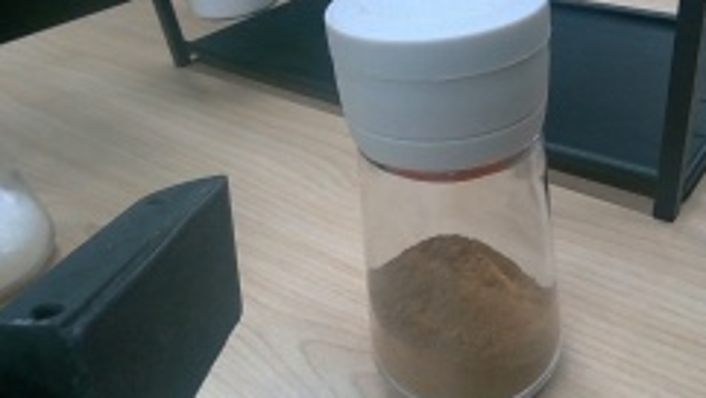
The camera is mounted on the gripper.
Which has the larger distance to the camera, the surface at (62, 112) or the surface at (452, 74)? The surface at (62, 112)
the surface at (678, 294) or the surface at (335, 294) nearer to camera The surface at (678, 294)
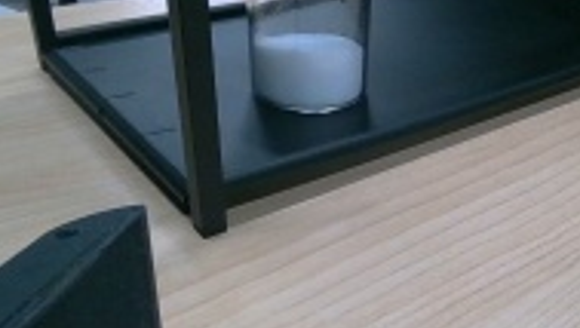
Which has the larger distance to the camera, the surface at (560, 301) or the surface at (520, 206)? The surface at (520, 206)
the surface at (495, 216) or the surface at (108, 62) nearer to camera The surface at (495, 216)
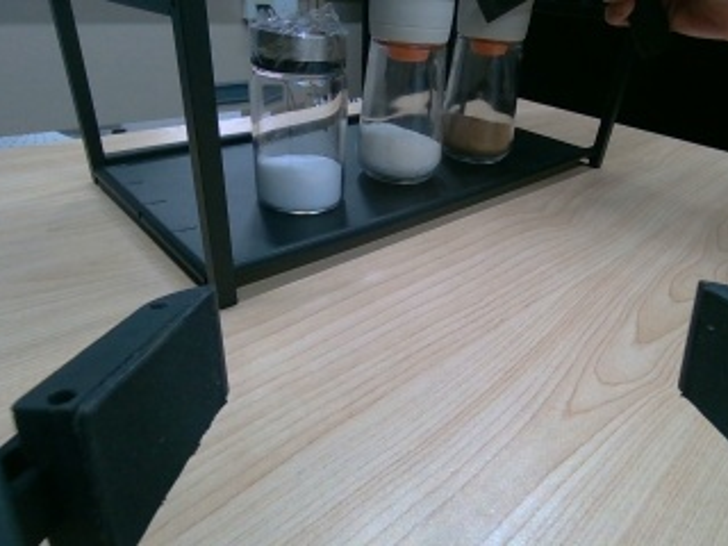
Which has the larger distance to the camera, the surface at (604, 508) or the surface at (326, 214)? The surface at (326, 214)
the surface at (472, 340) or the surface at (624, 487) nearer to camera The surface at (624, 487)
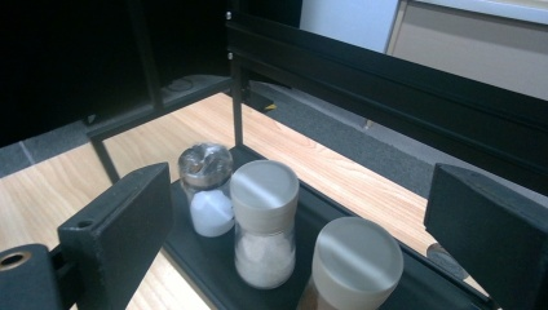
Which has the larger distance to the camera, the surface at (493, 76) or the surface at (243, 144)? The surface at (493, 76)
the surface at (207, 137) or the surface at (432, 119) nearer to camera The surface at (432, 119)
